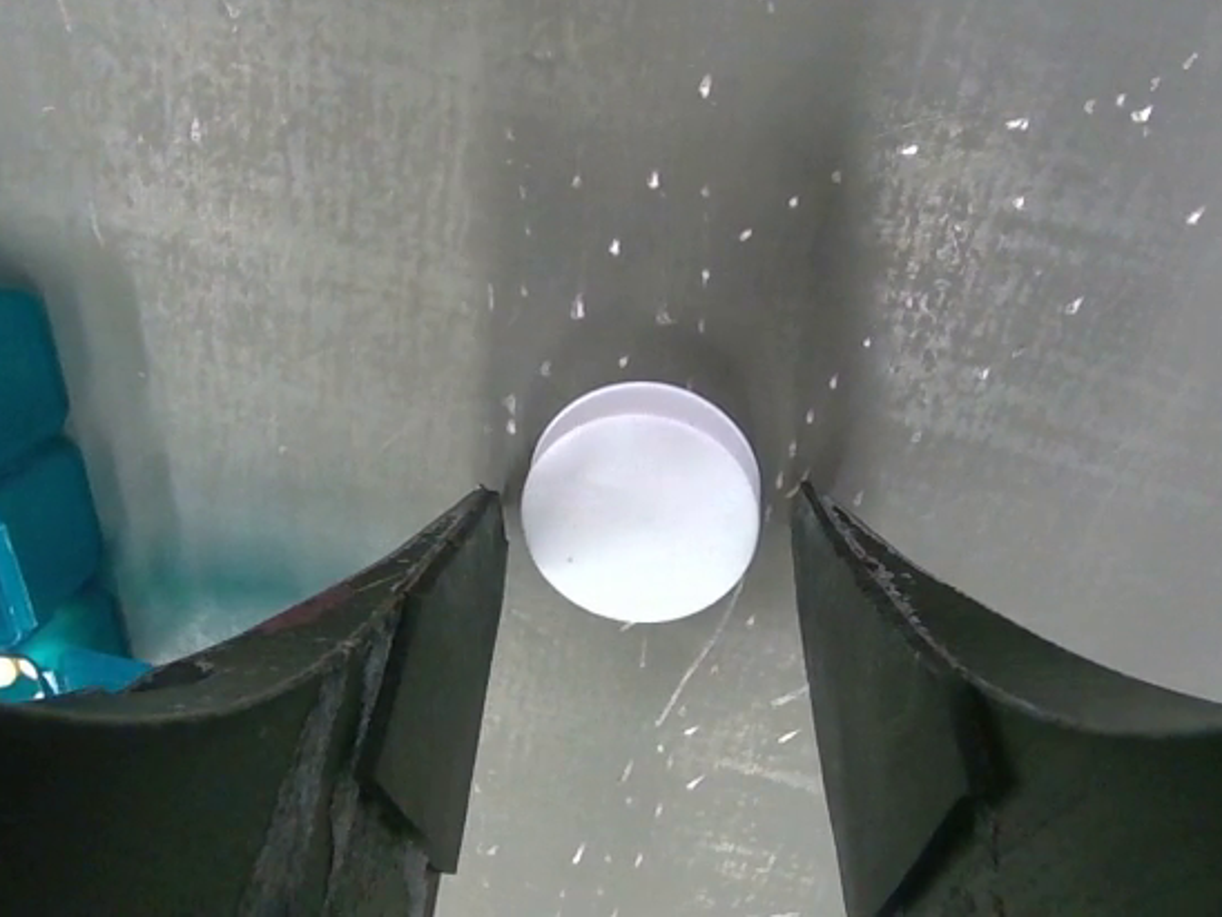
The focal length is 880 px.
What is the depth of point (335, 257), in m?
0.138
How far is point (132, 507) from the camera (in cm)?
15.8
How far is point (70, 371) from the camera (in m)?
0.149
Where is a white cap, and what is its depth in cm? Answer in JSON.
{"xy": [643, 480], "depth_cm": 13.5}
